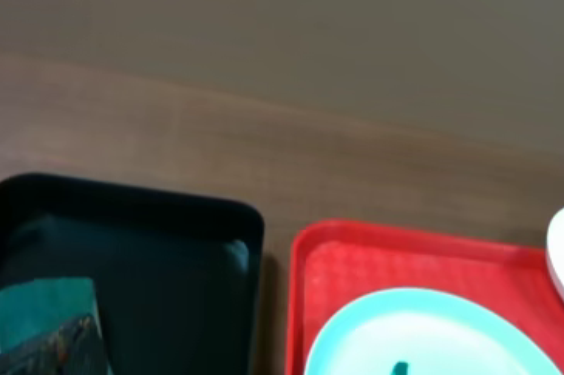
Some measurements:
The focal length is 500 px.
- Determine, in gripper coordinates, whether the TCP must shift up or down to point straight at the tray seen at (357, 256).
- down
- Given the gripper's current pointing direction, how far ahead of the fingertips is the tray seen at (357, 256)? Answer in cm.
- roughly 27.8 cm
